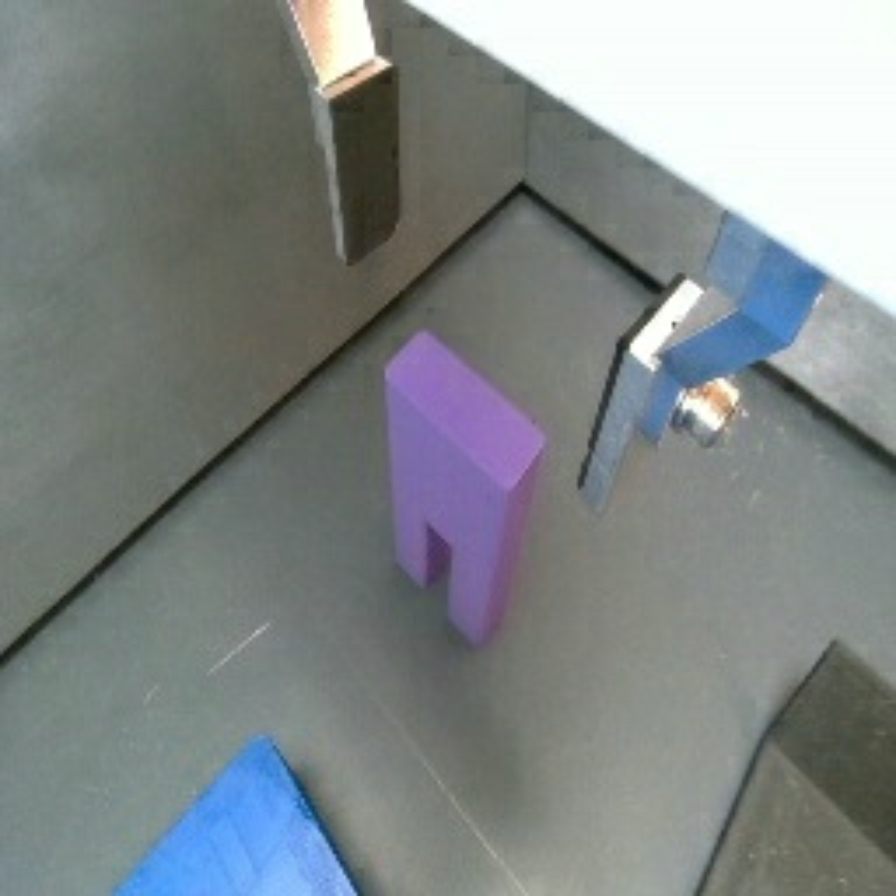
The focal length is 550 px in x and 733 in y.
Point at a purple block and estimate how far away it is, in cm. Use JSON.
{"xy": [463, 463], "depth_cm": 17.3}
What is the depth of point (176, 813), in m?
0.212
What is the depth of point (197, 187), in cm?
26.2
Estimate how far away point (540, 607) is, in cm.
25.3
